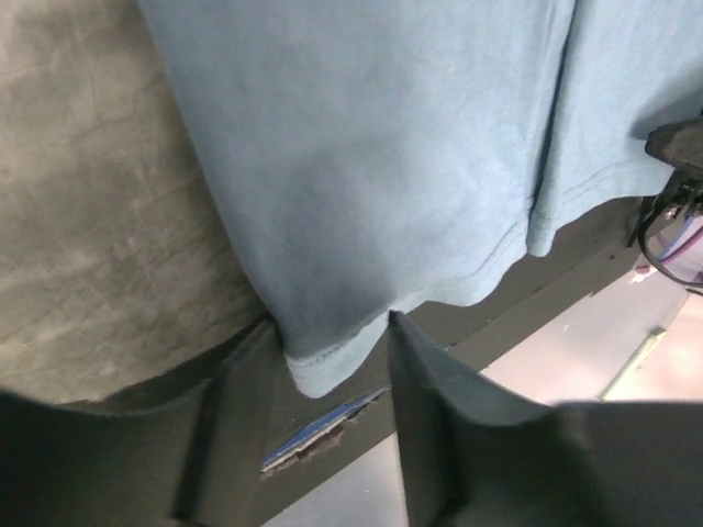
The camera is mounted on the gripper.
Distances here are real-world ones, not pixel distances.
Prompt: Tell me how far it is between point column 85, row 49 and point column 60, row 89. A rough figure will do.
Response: Just about 1 cm.

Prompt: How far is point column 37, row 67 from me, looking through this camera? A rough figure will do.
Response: Depth: 8 cm.

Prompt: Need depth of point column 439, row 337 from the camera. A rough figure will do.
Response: The camera is 22 cm from point column 439, row 337.

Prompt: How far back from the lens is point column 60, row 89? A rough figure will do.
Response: It's roughly 8 cm from the lens.

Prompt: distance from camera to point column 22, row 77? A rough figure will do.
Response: That's 8 cm.

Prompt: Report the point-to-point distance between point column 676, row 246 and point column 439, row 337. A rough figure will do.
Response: Around 36 cm, point to point.

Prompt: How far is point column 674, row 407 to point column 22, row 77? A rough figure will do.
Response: The distance is about 10 cm.

